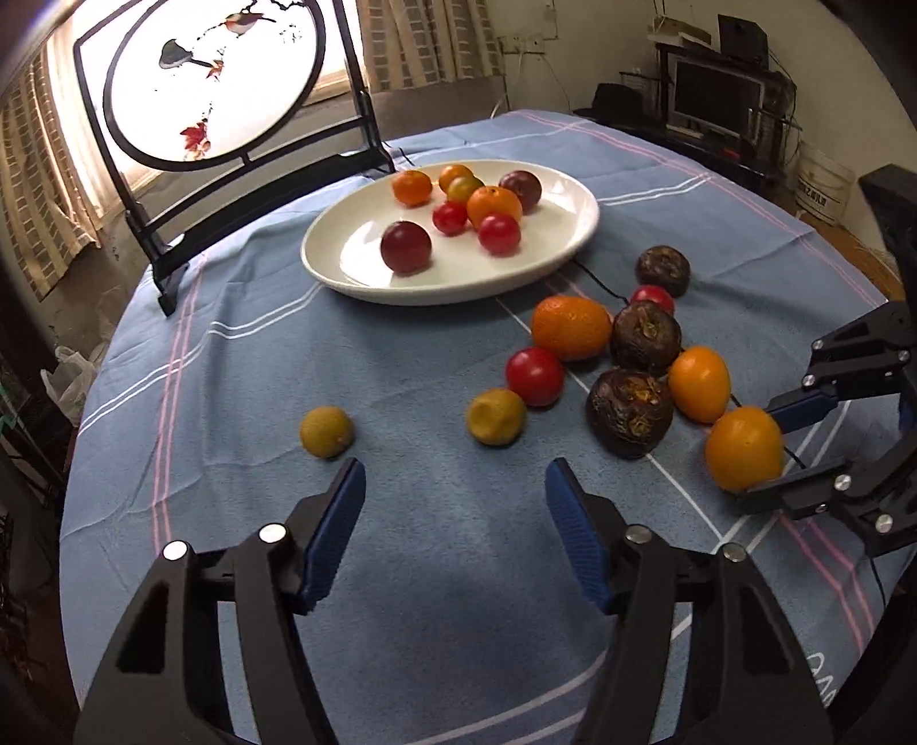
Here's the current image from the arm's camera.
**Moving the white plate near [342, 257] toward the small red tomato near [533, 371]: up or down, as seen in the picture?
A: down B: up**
A: down

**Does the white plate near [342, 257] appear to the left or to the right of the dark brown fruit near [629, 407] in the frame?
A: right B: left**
B: left

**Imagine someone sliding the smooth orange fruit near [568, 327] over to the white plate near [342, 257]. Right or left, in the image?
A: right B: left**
B: left

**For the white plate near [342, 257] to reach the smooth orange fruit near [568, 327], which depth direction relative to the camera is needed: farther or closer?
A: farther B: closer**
B: closer

